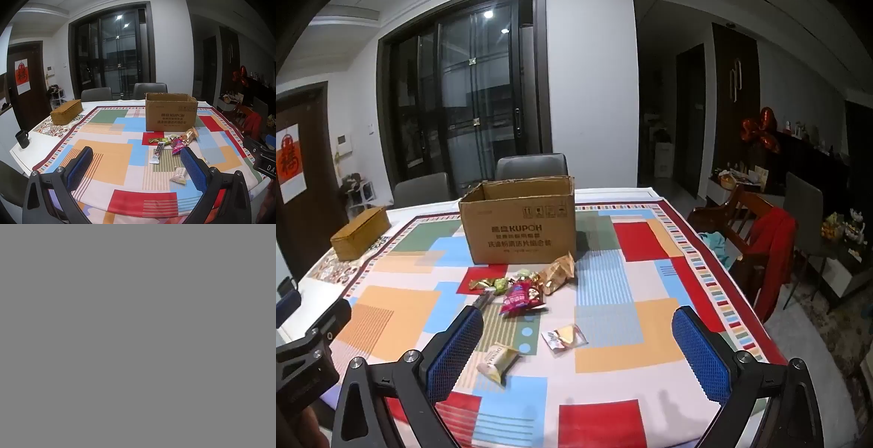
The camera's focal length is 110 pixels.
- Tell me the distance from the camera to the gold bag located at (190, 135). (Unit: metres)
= 0.398
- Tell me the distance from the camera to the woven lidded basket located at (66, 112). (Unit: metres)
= 0.594
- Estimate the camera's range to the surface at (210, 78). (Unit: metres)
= 2.451
